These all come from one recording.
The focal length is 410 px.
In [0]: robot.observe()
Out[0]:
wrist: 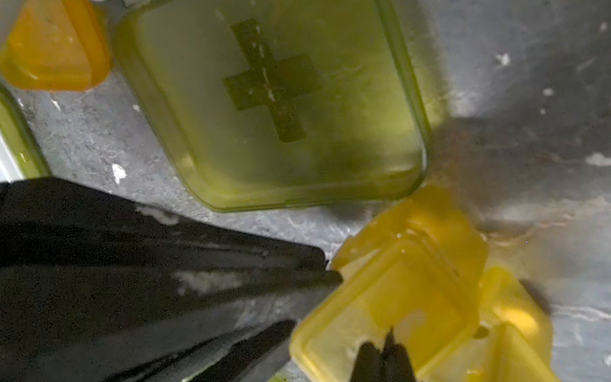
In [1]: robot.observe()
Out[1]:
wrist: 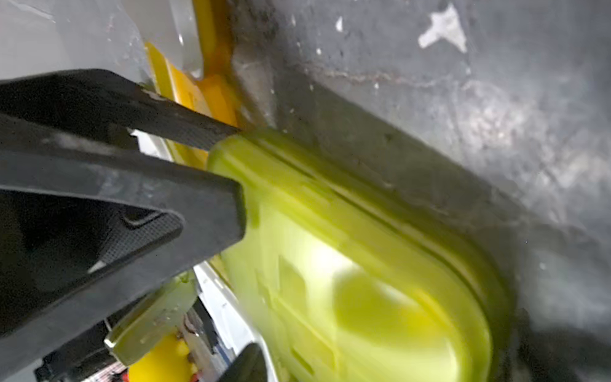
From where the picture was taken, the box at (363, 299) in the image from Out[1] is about 9.8 cm away.
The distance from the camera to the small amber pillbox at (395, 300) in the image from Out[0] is 10.0 cm.
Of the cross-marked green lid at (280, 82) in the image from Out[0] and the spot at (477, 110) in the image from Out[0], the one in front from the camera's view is the spot at (477, 110) in the image from Out[0].
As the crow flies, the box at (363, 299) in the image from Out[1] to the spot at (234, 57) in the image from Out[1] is 9.6 cm.
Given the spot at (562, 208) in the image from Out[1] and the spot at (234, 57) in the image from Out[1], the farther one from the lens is the spot at (234, 57) in the image from Out[1].
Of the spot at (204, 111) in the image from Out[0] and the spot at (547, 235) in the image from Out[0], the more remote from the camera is the spot at (204, 111) in the image from Out[0].
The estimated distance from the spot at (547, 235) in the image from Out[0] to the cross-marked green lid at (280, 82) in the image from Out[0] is 8.8 cm.
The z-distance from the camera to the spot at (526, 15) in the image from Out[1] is 5.7 cm.
